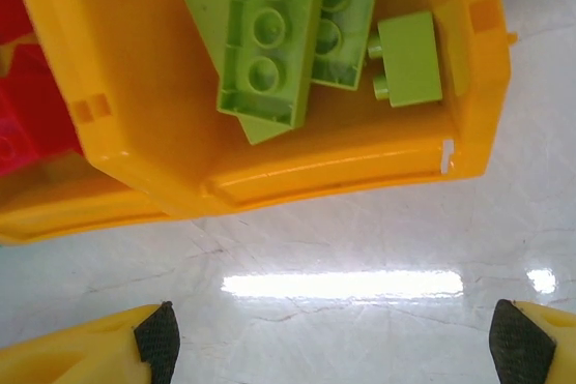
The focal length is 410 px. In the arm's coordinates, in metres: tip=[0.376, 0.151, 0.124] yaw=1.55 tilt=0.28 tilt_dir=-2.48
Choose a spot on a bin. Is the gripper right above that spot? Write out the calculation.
Bin: pixel (311, 180)
Going straight down, the gripper lands at: (371, 187)
Gap right in the image ≈ -0.021 m
Gap up in the image ≈ 0.014 m
Image right, in the arm's axes = (cos(yaw), sin(yaw)) = (cos(1.55), sin(1.55)) = (0.021, 1.000)
Image up, in the arm's axes = (-sin(yaw), cos(yaw)) = (-1.000, 0.021)
Move = gap right × image right + gap up × image up = -0.021 × (0.021, 1.000) + 0.014 × (-1.000, 0.021) = (-0.014, -0.021) m
New position = tip + move = (0.376, 0.151) + (-0.014, -0.021) = (0.362, 0.130) m
Length of the move = √((-0.014)² + (-0.021)²) = 0.025 m
Lined up (within 0.02 m)? 0.025 ≥ 0.02, so no
